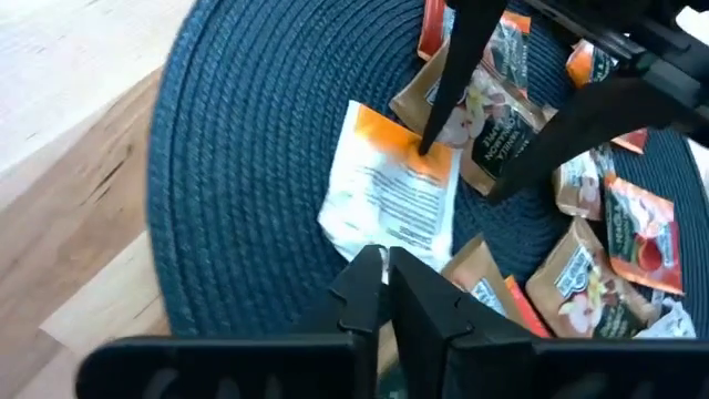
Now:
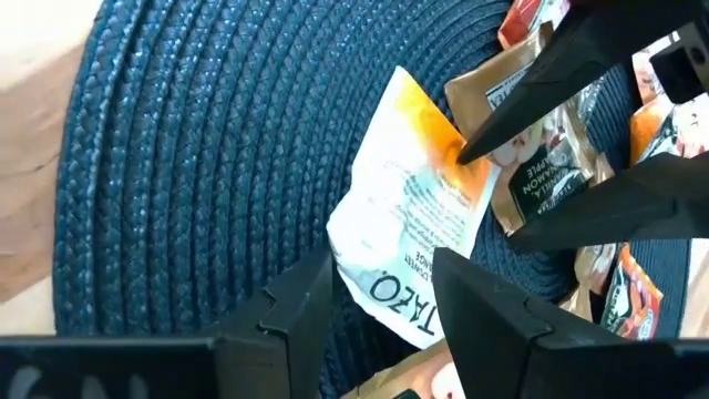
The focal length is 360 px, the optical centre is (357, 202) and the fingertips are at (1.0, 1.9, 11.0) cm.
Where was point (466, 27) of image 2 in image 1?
[391, 57]
